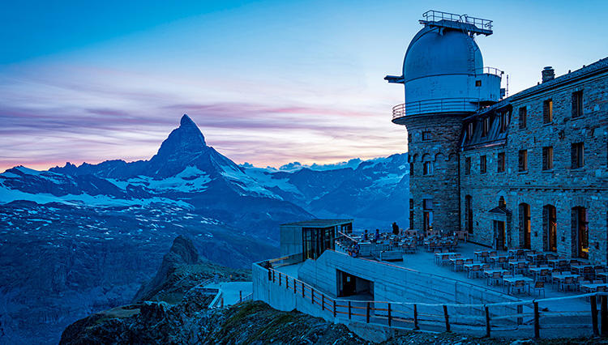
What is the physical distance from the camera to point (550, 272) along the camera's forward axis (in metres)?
19.3

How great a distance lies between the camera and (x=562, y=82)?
908 inches

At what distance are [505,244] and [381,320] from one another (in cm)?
1569

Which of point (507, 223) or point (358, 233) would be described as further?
point (358, 233)

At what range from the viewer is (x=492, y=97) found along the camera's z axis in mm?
38156

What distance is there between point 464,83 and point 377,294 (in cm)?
2182

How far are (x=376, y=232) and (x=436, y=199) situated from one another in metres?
8.92

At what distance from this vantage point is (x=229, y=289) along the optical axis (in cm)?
5041

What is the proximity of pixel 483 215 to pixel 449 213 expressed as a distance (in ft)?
14.3

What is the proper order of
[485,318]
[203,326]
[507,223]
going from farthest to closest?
[203,326], [507,223], [485,318]

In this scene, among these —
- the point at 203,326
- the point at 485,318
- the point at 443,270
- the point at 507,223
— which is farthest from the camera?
the point at 203,326

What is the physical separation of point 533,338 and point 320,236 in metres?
32.1

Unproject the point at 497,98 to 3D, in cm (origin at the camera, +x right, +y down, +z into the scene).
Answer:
(1683, -646, 3856)

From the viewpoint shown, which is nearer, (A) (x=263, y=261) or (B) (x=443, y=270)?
(B) (x=443, y=270)

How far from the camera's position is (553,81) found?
24.1m

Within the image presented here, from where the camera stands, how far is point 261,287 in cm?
3594

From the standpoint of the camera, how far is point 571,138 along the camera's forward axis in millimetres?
22922

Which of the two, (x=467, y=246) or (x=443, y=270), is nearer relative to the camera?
(x=443, y=270)

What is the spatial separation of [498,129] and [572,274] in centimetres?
1416

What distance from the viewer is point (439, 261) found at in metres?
24.5

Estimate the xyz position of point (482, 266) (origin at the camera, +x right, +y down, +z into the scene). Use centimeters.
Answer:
(847, 444, 2098)

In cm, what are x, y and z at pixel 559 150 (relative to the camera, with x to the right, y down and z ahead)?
(1376, -120, 2383)

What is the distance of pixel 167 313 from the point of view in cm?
4169
